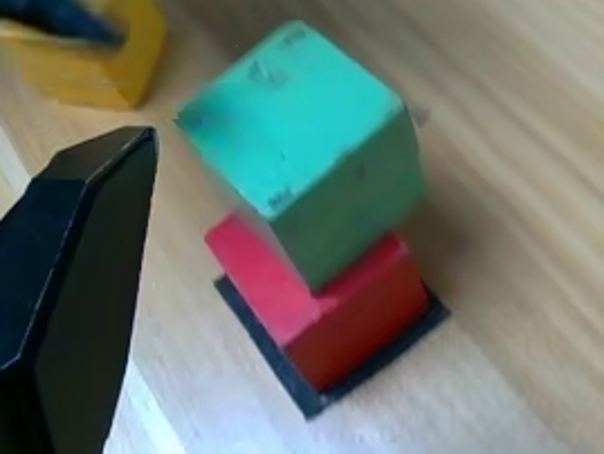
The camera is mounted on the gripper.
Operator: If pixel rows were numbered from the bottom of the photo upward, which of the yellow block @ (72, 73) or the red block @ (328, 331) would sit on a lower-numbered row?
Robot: The red block
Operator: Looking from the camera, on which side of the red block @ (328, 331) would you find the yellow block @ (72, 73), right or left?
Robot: Left
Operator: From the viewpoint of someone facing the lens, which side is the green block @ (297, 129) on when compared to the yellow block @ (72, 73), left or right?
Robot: Left
